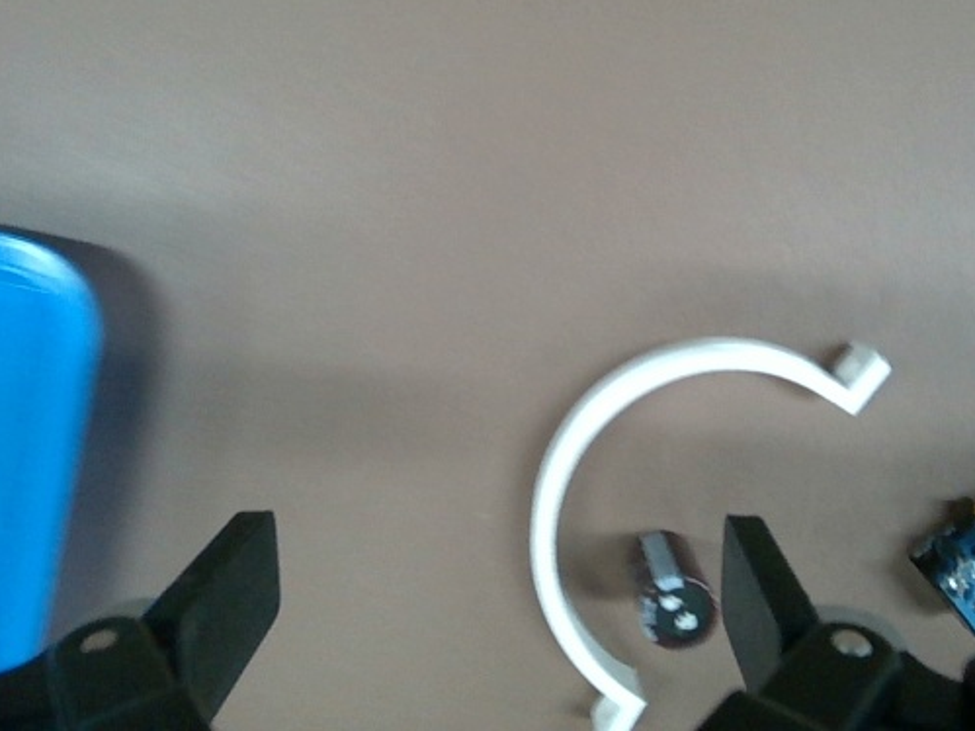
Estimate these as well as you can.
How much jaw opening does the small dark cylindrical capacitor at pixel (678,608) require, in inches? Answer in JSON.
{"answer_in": 1.0}

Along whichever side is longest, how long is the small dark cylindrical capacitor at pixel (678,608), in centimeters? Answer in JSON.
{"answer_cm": 4.6}

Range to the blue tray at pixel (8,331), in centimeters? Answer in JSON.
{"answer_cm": 32.2}

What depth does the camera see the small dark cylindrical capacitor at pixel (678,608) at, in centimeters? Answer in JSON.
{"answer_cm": 28.3}

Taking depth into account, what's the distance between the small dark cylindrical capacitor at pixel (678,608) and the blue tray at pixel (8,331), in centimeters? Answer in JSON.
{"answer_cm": 30.0}

